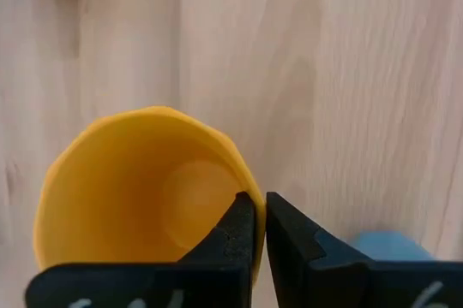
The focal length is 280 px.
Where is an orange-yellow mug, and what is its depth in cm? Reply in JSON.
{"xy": [147, 175], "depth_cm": 15.5}
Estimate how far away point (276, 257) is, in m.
0.09
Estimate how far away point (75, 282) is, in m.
0.04
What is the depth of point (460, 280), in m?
0.04
